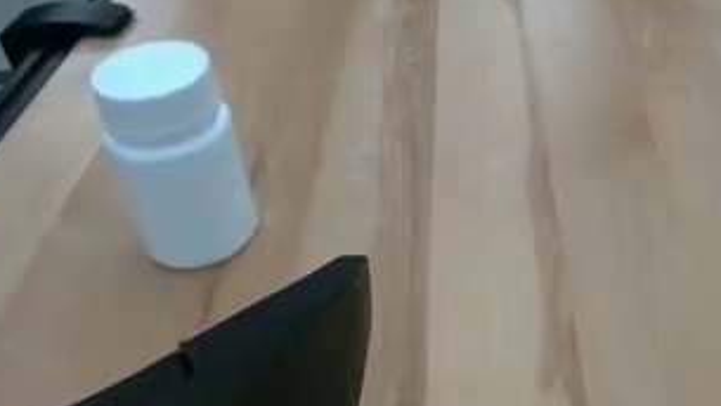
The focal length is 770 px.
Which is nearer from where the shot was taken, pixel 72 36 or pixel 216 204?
pixel 216 204

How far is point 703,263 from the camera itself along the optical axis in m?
0.255

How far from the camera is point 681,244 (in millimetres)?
263

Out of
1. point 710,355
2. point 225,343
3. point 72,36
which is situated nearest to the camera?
point 225,343

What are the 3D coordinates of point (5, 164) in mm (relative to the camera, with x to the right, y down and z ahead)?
(-142, -17, 341)

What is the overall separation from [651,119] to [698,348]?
0.126 m

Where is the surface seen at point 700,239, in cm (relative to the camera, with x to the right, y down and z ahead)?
(12.4, 1.4, 26.4)

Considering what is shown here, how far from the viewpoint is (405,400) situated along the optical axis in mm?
230

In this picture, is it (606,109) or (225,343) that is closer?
(225,343)

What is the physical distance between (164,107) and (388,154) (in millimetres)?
105

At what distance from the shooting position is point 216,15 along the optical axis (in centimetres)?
42.9

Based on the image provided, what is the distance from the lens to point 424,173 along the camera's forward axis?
309 mm

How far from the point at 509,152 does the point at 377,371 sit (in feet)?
0.388

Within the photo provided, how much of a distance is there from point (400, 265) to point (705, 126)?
15.2cm

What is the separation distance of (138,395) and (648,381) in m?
0.189

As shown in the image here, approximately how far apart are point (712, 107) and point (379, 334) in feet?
0.617

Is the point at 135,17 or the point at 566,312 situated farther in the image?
the point at 135,17

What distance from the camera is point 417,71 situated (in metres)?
0.367

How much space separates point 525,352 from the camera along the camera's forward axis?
0.778ft

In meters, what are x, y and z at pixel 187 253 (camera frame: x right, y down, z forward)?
(-0.057, 0.017, 0.279)

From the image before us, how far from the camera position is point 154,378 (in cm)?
7.4

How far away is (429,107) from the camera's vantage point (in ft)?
1.128

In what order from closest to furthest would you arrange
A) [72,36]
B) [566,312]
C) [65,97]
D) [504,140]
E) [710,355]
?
[710,355]
[566,312]
[504,140]
[65,97]
[72,36]
